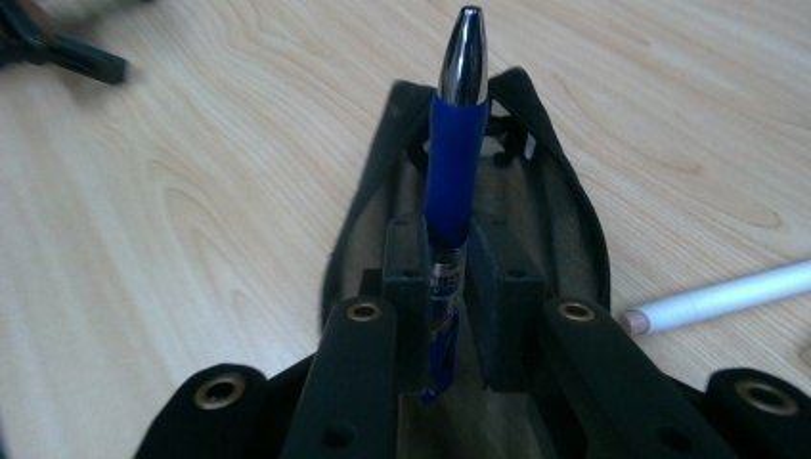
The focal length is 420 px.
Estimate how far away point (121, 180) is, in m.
0.264
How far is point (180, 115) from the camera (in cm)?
28.3
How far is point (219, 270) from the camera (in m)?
0.226
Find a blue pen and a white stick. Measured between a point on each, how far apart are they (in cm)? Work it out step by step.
Blue pen: at (460, 108), depth: about 8.6 cm
White stick: at (699, 305), depth: about 17.7 cm
Gap in the image plane: about 12.8 cm
Depth gap = 17.7 - 8.6 = 9.1 cm
Distance = sqrt(gap in the image plane^2 + depth gap^2) = sqrt(12.8^2 + 9.1^2) = 15.7 cm
